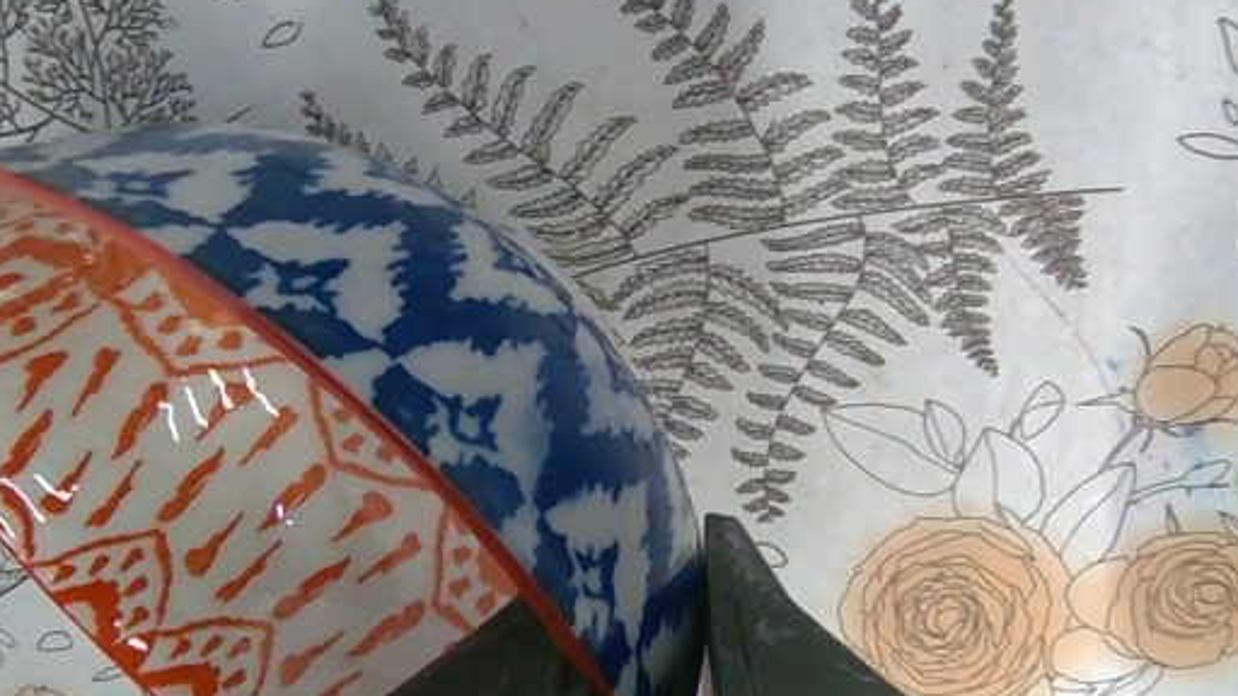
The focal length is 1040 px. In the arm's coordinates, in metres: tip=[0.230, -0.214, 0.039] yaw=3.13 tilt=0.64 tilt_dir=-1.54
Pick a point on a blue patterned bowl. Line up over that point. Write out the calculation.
Blue patterned bowl: pixel (412, 308)
Where the gripper would land: (662, 535)
Offset right in the picture ≈ -0.020 m
Offset up in the picture ≈ 0.040 m
Picture right, in the arm's axes = (cos(yaw), sin(yaw)) = (cos(3.13), sin(3.13)) = (-1.000, 0.012)
Picture up, in the arm's axes = (-sin(yaw), cos(yaw)) = (-0.012, -1.000)
Move = offset right × picture right + offset up × picture up = -0.020 × (-1.000, 0.012) + 0.040 × (-0.012, -1.000) = (0.020, -0.040) m
New position = tip + move = (0.230, -0.214) + (0.020, -0.040) = (0.250, -0.254) m
Length of the move = √(0.020² + (-0.040)²) = 0.045 m
Lined up already (within 0.02 m)? 0.045 ≥ 0.02, so no
